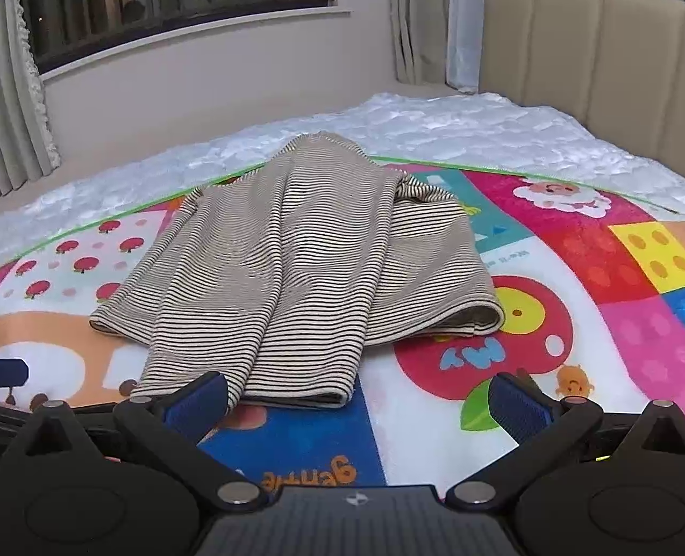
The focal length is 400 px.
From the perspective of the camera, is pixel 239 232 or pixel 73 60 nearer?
pixel 239 232

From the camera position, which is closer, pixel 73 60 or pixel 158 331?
pixel 158 331

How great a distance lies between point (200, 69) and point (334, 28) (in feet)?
1.885

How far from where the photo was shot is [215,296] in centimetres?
30.9

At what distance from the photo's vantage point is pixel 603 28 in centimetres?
54.6

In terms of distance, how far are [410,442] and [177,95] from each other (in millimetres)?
1547

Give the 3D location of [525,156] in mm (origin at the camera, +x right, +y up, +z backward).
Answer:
(276, 185, -544)

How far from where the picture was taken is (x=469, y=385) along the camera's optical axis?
0.229m

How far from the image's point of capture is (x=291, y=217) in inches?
14.23

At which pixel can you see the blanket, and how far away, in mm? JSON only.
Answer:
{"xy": [621, 346], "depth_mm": 243}

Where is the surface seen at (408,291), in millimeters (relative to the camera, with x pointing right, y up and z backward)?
(48, -10, -292)

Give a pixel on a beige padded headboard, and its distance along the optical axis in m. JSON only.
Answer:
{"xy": [646, 66], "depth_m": 0.496}

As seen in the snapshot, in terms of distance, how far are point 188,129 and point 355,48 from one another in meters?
0.801

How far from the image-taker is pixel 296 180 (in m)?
0.390

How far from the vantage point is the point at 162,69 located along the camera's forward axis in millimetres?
1270

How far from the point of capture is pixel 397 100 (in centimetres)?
79.6

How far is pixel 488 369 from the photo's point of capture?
23.4 cm

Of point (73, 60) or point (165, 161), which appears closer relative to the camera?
point (165, 161)

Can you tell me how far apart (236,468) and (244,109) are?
140.4cm
